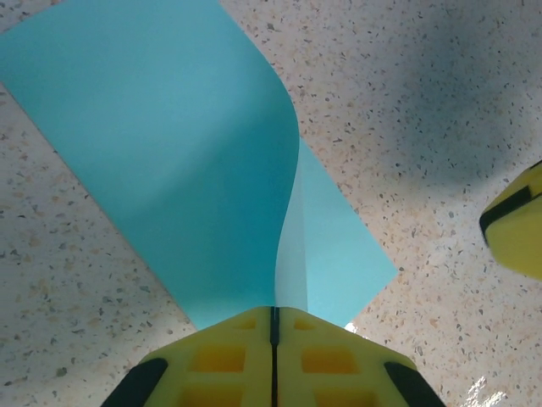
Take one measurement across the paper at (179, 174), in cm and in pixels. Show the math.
Real size ≈ 10.3 cm
Opposite edges: (116, 225), (285, 90)
Apparent size = sqrt((285 - 116)^2 + (225 - 90)^2) = 216 px
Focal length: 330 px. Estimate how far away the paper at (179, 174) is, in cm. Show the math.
Depth = focal length * real size / apparent size = 330 * 10.3 / 216 = 15.7 cm
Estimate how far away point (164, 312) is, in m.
0.140
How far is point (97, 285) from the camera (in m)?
0.134
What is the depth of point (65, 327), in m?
0.129
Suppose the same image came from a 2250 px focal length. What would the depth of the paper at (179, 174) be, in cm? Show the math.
Depth = focal length * real size / apparent size = 2250 * 10.3 / 216 = 107.3 cm
